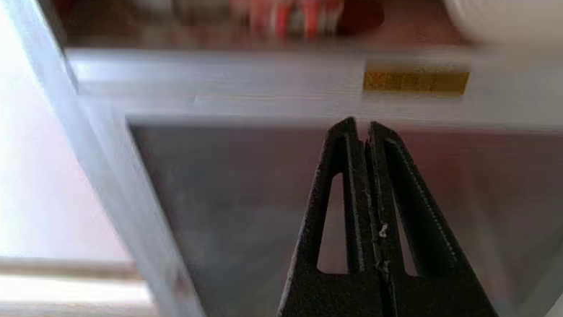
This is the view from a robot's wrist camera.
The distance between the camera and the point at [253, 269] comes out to 67.7 cm.
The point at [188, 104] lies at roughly 45.5 cm from the camera.
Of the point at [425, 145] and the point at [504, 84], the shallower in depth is the point at [504, 84].
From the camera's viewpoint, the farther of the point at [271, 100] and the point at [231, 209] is the point at [231, 209].
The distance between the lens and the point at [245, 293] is 73.1 cm.
